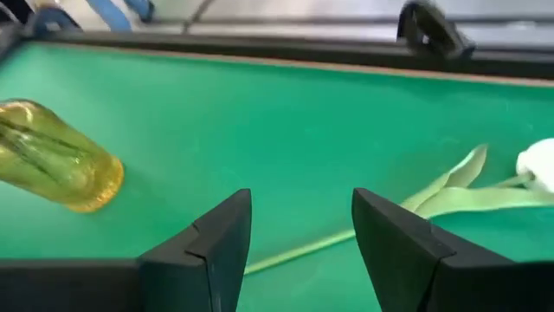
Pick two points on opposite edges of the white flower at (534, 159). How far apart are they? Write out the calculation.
Physical span ≈ 3.0 cm
Opposite edges: (534, 143), (534, 188)
Span in pixels = 188 - 143 = 45 px
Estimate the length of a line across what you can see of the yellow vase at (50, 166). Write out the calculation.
Physical span ≈ 5.9 cm
Opposite edges: (38, 194), (68, 126)
Span in pixels = sqrt((68 - 38)^2 + (194 - 126)^2) = 74 px
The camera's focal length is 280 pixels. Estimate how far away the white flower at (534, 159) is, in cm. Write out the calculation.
Depth = focal length * physical span / span in pixels = 280 * 3.0 / 45 = 18.7 cm
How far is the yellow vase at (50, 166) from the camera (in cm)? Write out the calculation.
Depth = focal length * physical span / span in pixels = 280 * 5.9 / 74 = 22.3 cm
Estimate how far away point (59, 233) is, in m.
0.28
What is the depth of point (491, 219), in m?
0.19
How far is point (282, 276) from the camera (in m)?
0.20
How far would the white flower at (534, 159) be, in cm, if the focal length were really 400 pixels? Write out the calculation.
Depth = focal length * physical span / span in pixels = 400 * 3.0 / 45 = 26.7 cm
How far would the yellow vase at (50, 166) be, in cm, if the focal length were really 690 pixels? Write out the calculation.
Depth = focal length * physical span / span in pixels = 690 * 5.9 / 74 = 55.0 cm
